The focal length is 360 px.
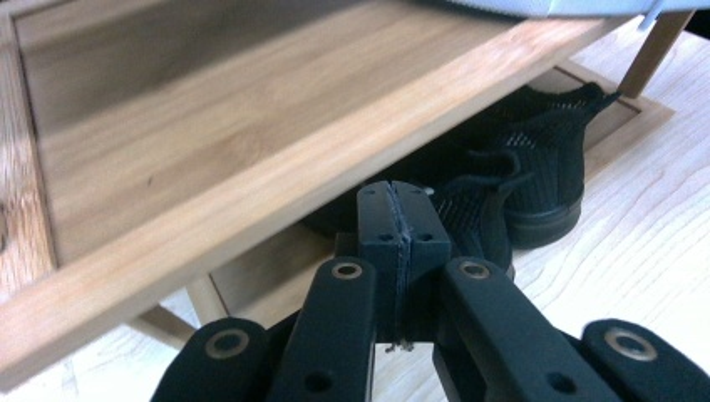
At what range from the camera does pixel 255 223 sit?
10.2cm

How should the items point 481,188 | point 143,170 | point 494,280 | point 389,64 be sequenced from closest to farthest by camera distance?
point 494,280
point 143,170
point 389,64
point 481,188

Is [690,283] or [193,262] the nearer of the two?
[193,262]

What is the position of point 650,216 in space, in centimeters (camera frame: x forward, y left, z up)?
(29.2, -24.0, -1.3)

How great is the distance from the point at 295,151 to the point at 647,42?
0.382 m

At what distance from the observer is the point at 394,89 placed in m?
0.131

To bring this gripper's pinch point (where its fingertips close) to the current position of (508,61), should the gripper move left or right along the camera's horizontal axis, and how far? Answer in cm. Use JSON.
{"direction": "right", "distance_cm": 4.5}

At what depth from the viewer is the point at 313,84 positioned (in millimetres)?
139

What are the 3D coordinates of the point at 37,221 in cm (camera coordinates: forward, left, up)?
(10.9, 9.6, -0.6)

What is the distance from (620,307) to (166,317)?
294mm

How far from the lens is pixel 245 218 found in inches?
4.03

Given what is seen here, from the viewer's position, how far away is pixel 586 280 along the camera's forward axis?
27.2cm

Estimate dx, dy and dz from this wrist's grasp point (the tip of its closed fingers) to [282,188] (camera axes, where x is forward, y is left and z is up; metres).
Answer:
(-0.006, 0.031, 0.011)

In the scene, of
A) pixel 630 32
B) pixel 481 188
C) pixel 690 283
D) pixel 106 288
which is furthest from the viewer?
pixel 630 32

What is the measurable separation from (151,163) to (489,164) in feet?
0.492

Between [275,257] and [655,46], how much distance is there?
388mm

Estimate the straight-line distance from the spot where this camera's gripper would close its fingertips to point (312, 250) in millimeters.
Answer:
201

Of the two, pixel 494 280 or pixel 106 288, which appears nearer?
pixel 494 280

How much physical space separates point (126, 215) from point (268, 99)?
6.2 cm

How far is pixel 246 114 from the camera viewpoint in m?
0.133

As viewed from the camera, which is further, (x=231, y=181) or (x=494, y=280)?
(x=231, y=181)

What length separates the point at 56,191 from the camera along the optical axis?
11.9 centimetres

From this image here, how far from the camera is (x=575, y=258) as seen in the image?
282 mm

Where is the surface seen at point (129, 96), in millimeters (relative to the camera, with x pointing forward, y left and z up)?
(147, 92, 43)

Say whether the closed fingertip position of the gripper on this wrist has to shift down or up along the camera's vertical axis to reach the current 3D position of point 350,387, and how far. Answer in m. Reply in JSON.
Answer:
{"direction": "down", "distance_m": 0.017}

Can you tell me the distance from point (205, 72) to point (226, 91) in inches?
0.74

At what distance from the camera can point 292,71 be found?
0.146m
